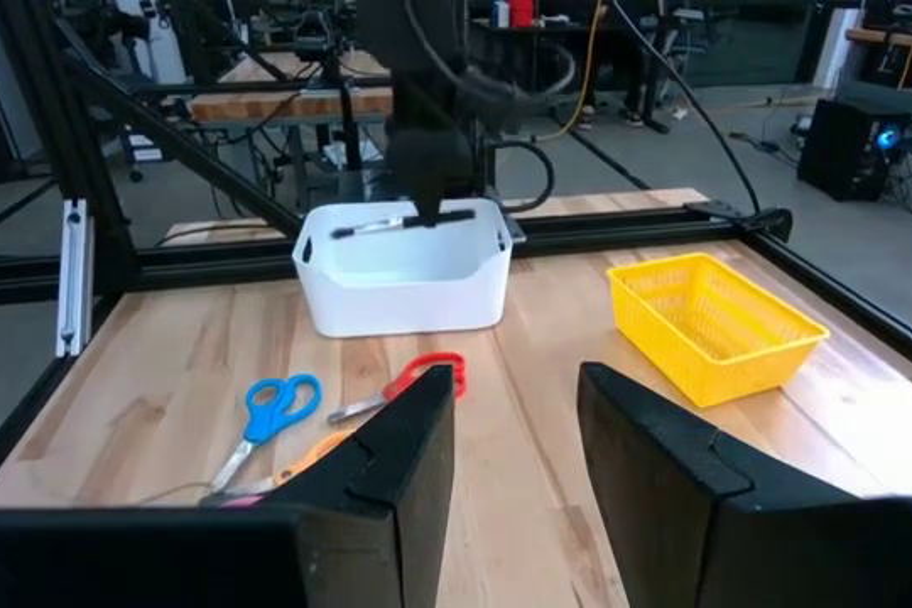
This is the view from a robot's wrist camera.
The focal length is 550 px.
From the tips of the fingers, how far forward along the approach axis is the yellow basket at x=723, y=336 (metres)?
0.360 metres or so.

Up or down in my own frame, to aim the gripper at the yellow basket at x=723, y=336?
Shift down.

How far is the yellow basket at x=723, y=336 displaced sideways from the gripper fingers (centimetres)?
About 21.5 centimetres right, I think.

